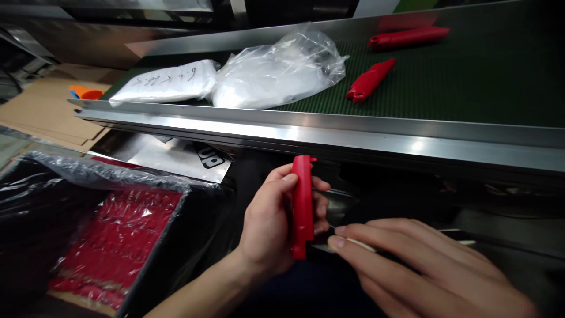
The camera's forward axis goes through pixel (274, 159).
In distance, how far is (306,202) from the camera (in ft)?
0.444

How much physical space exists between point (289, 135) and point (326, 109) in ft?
0.308

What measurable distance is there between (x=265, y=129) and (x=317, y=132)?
0.088 metres

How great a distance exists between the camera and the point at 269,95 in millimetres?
266

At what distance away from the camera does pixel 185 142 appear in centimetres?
57.3

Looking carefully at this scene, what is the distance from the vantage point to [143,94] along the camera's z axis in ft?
0.971

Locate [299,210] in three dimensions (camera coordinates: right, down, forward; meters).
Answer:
(0.024, 0.065, 0.136)

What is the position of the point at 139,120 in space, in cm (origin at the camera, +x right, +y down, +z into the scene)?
(-30.4, -11.9, 31.7)

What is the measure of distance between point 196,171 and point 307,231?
1.660 feet

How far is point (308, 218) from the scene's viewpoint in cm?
13.0

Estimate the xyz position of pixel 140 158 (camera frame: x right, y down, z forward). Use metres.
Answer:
(-0.549, -0.010, 0.576)

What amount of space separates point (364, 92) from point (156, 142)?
747 mm

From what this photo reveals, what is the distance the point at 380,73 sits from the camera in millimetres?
229

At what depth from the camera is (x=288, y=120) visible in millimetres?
231

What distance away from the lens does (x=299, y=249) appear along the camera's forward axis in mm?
123

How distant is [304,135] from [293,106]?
0.091 m

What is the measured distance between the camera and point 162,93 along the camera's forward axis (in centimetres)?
30.1

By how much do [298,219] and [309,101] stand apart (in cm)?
26.0
